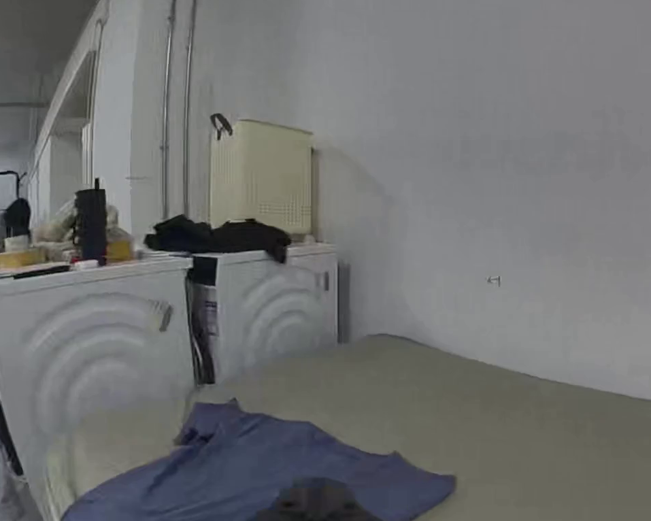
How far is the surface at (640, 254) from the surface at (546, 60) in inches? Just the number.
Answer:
26.0
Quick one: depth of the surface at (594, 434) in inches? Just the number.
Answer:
25.5
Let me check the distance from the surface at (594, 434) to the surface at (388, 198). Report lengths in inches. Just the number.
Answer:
43.0
